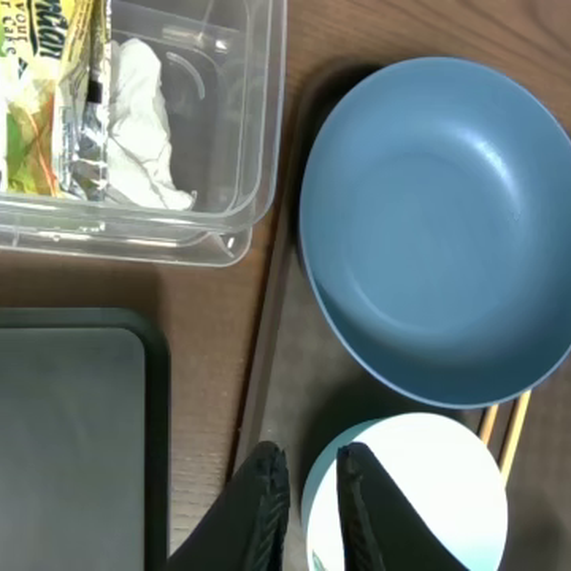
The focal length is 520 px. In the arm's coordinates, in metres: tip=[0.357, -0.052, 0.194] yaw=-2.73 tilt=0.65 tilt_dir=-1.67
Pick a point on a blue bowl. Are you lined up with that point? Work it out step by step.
Blue bowl: pixel (449, 214)
Going straight down, the gripper lands at: (175, 382)
Offset right in the picture ≈ 0.174 m
Offset up in the picture ≈ 0.108 m
Picture right, in the arm's axes = (cos(yaw), sin(yaw)) = (cos(-2.73), sin(-2.73)) = (-0.916, -0.400)
Picture up, in the arm's axes = (-sin(yaw), cos(yaw)) = (0.400, -0.916)
Move = offset right · picture right + offset up · picture up = 0.174 · (-0.916, -0.400) + 0.108 · (0.400, -0.916) = (-0.116, -0.169) m
New position = tip + move = (0.357, -0.052) + (-0.116, -0.169) = (0.241, -0.221) m
Distance to move = √((-0.116)² + (-0.169)²) = 0.205 m
Lined up (within 0.02 m)? 0.205 ≥ 0.02, so no
